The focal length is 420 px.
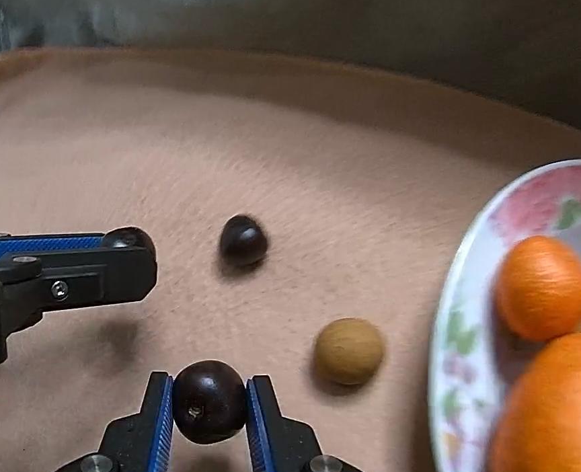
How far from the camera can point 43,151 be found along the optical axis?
25.7cm

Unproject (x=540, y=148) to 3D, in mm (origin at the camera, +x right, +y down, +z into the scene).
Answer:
(128, -46, 179)

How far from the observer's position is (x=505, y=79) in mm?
168

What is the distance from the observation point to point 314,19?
184mm

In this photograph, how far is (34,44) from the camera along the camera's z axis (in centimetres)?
29.9

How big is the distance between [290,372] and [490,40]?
167 millimetres

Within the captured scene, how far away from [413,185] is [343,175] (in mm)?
34

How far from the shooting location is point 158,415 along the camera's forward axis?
89 millimetres

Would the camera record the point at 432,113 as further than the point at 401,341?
Yes

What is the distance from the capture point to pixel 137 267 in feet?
0.42

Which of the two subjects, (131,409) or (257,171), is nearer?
(131,409)

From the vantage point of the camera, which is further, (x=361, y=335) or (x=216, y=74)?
(x=216, y=74)

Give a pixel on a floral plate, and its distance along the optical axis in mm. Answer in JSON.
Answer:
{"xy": [465, 329], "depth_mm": 132}

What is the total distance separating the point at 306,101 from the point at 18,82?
279 mm

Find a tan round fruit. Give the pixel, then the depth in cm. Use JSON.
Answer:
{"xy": [348, 354], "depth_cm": 14.1}

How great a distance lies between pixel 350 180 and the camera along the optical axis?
19.7cm

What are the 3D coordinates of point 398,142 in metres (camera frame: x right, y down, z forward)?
(0.056, -0.047, 0.203)

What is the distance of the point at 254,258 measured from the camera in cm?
17.6

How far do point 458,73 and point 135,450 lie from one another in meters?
0.20
